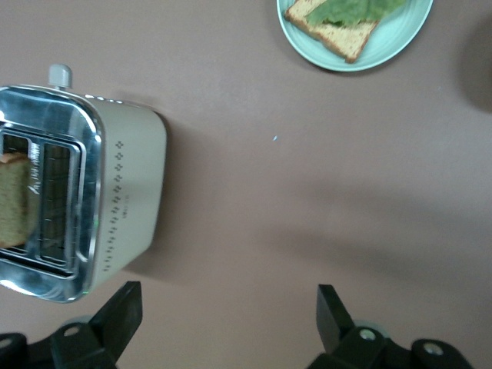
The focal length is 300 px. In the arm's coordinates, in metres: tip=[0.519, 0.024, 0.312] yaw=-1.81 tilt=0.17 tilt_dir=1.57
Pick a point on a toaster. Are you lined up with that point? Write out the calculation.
Toaster: at (84, 193)
Spot straight below the gripper: (274, 201)
Gap right in the image ~ -0.193 m
Gap up in the image ~ 0.039 m
Image right, in the arm's axes = (cos(yaw), sin(yaw)) = (cos(-1.81), sin(-1.81)) = (-0.237, -0.972)
Image up, in the arm's axes = (-sin(yaw), cos(yaw)) = (0.972, -0.237)
Move = gap right * image right + gap up * image up = -0.193 * (-0.237, -0.972) + 0.039 * (0.972, -0.237) = (0.084, 0.178) m
Target = tip + move = (0.519, 0.024) + (0.084, 0.178) = (0.603, 0.202) m
Length of the move = sqrt(0.084**2 + 0.178**2) = 0.197 m
Lined up (within 0.02 m)? 0.197 >= 0.02, so no
